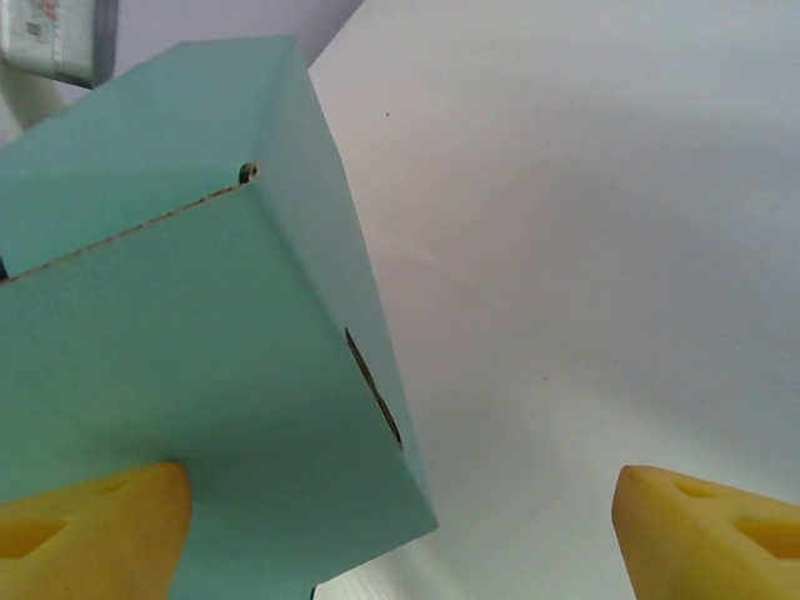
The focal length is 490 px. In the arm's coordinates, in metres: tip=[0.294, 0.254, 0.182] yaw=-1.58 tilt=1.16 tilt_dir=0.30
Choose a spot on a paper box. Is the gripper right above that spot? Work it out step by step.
Paper box: at (189, 339)
Going straight down, the gripper lands at: (628, 564)
Offset right in the image ~ -0.012 m
Offset up in the image ~ 0.015 m
Image right, in the arm's axes = (cos(yaw), sin(yaw)) = (cos(-1.58), sin(-1.58)) = (-0.009, -1.000)
Image up, in the arm's axes = (-sin(yaw), cos(yaw)) = (1.000, -0.009)
Move = offset right * image right + offset up * image up = -0.012 * (-0.009, -1.000) + 0.015 * (1.000, -0.009) = (0.015, 0.012) m
New position = tip + move = (0.294, 0.254) + (0.015, 0.012) = (0.309, 0.266) m
Length of the move = sqrt(0.015**2 + 0.012**2) = 0.019 m
Lined up (within 0.02 m)? 0.019 < 0.02, so yes
